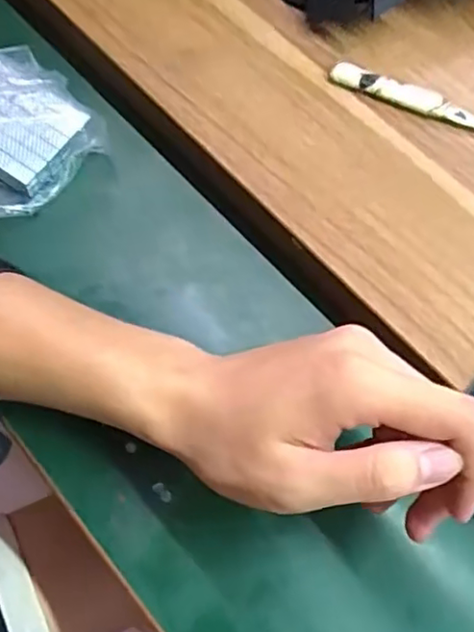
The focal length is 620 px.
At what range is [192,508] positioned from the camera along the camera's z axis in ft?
1.012

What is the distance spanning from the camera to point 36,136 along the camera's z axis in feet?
1.218

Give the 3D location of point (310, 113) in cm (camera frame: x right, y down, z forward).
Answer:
(4.2, -11.7, 38.1)

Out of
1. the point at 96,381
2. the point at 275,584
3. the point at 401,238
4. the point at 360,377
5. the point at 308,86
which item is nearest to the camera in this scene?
the point at 360,377

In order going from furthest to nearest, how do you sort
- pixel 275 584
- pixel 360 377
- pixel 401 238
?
pixel 401 238 → pixel 275 584 → pixel 360 377

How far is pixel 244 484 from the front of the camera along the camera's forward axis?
242mm

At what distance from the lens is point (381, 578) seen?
299 millimetres

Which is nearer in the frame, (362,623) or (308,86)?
(362,623)

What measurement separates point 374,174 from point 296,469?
0.201 m

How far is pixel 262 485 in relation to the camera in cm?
23.5

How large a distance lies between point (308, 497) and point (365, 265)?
15.4 centimetres

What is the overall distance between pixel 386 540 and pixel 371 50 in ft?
0.937

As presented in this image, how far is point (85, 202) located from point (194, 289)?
89 mm

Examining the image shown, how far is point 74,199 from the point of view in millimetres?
379

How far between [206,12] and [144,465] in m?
0.278

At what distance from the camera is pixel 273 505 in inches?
9.36

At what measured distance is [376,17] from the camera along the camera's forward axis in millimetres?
398

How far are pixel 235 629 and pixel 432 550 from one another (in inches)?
4.09

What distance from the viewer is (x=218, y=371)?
0.265 metres

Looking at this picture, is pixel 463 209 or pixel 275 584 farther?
pixel 463 209

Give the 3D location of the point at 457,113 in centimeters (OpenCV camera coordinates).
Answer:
(12.6, -11.5, 38.3)

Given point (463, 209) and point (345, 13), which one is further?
point (345, 13)

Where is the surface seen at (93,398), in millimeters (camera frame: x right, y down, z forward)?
(-65, 37, 275)
